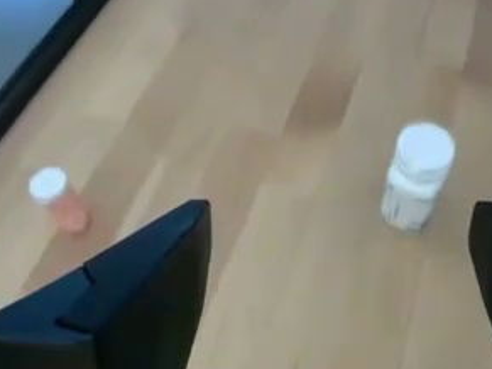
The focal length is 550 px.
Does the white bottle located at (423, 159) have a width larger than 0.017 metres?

yes

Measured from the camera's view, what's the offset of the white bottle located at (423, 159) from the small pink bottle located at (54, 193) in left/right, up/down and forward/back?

right: 0.256 metres, then up: 0.025 metres, then back: 0.021 metres

